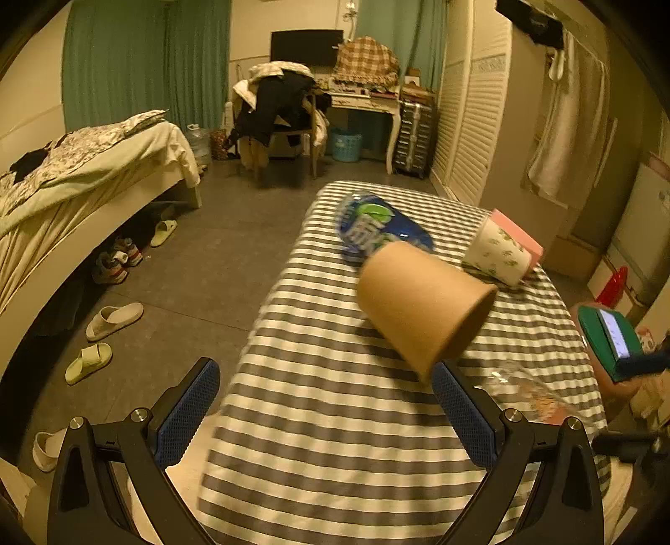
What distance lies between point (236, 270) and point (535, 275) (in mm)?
1042

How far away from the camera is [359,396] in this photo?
0.174 m

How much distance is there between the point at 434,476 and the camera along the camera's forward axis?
12.6 cm

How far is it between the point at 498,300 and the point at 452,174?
1.787 meters

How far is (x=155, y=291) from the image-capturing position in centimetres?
93.3

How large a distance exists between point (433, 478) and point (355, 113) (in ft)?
8.870

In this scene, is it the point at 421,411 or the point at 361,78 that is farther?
the point at 361,78

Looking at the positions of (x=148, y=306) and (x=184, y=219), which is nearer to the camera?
(x=148, y=306)

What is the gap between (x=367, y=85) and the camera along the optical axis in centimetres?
177.4

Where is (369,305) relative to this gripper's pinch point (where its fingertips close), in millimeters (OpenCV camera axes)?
(34, -21, 61)

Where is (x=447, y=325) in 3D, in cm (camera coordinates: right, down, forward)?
(7.1, 2.2, 13.7)

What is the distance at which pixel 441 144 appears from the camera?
72.64 inches

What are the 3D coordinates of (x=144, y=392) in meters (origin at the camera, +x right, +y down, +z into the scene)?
(-0.569, 0.332, 0.615)

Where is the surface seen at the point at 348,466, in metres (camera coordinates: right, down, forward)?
(0.015, 0.114, 0.135)

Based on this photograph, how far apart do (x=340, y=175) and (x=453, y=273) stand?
6.838ft

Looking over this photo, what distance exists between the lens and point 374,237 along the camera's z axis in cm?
24.4

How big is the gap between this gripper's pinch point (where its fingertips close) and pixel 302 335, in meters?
0.086

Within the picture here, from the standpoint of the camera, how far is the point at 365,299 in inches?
7.66

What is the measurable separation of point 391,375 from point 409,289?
0.072 metres

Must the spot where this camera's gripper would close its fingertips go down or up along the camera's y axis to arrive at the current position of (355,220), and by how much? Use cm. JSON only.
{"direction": "up", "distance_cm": 10.5}

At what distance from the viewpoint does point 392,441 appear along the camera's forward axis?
149mm

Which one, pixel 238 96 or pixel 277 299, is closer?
pixel 277 299

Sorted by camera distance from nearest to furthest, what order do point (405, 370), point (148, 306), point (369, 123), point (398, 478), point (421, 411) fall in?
point (398, 478) → point (421, 411) → point (405, 370) → point (148, 306) → point (369, 123)

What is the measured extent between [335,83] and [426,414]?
2.570 m

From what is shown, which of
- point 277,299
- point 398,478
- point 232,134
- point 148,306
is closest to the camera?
point 398,478

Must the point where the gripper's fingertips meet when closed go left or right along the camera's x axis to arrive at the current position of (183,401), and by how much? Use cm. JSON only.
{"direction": "left", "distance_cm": 4.9}

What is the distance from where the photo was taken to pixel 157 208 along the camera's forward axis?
137.4 centimetres
